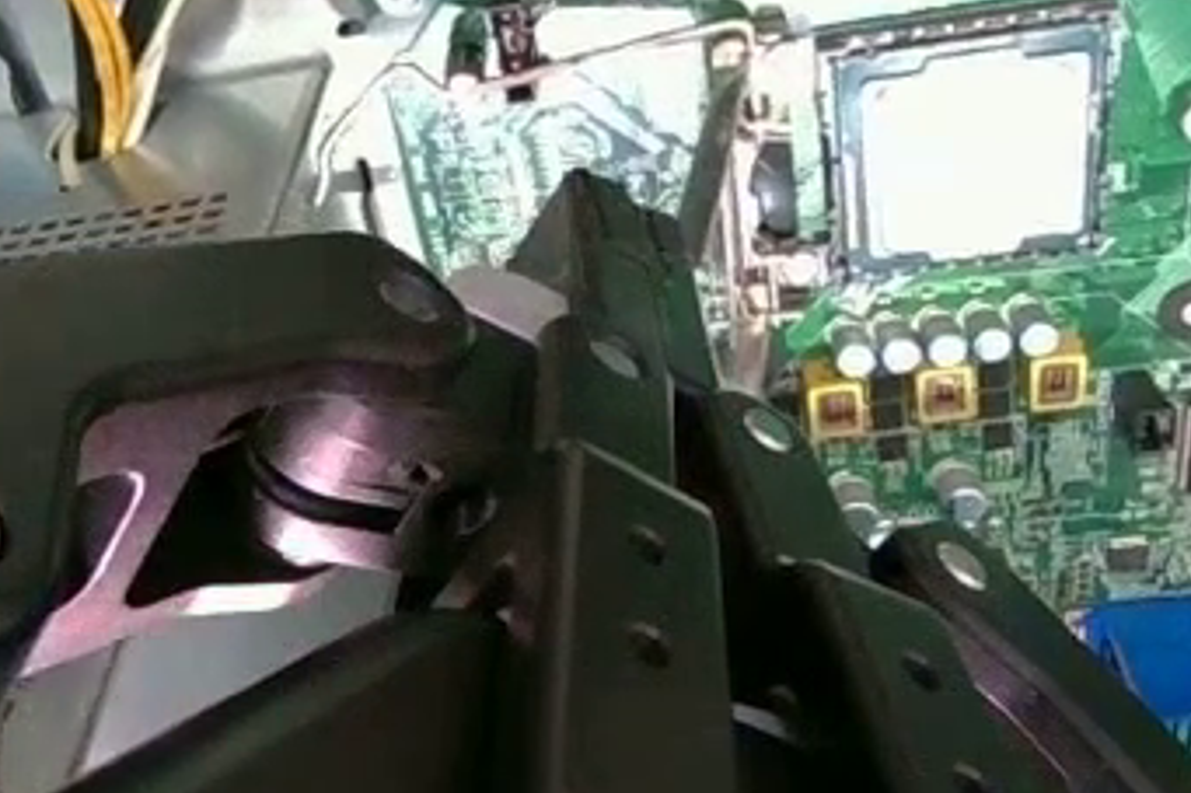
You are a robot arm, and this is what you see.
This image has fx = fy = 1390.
The socket is how far from the camera?
211 millimeters
Width across the cpu, please.
38 millimeters
At what distance from the camera does the cpu appear?
205 millimeters
